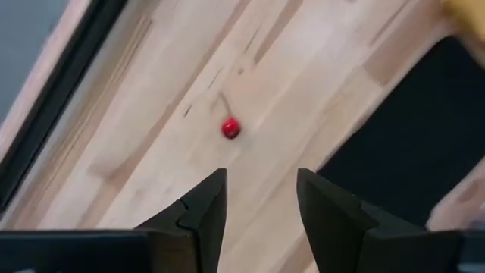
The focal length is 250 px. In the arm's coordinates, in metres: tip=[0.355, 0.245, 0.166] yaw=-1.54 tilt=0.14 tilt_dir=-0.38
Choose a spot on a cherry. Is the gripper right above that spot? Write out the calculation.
Cherry: at (231, 128)
Spot straight below the gripper: (245, 122)
Gap right in the image ≈ -0.015 m
Gap up in the image ≈ -0.005 m
Image right, in the arm's axes = (cos(yaw), sin(yaw)) = (cos(-1.54), sin(-1.54)) = (0.031, -1.000)
Image up, in the arm's axes = (-sin(yaw), cos(yaw)) = (1.000, 0.031)
Move = gap right * image right + gap up * image up = -0.015 * (0.031, -1.000) + (-0.005) * (1.000, 0.031) = (-0.005, 0.015) m
Target = tip + move = (0.355, 0.245) + (-0.005, 0.015) = (0.350, 0.260) m
Length of the move = sqrt((-0.005)^2 + 0.015^2) = 0.016 m
Lined up (within 0.02 m)? 0.016 < 0.02, so yes
